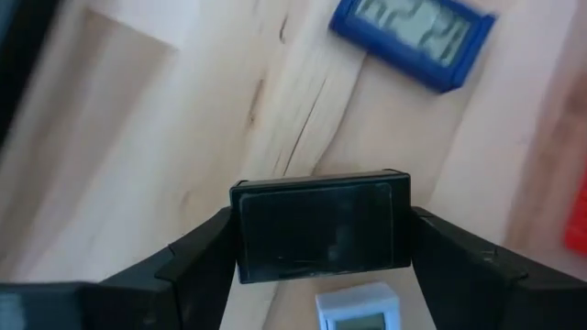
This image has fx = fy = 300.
Query: Can you estimate how wide the small black block actually is, in inches?
Result: Approximately 1.3 inches.
Query: Check the length of the small black block. I need it in inches.
Result: Approximately 2.2 inches.
Query: please estimate depth for the blue clock
I need it in inches.
Result: Approximately 4.8 inches.
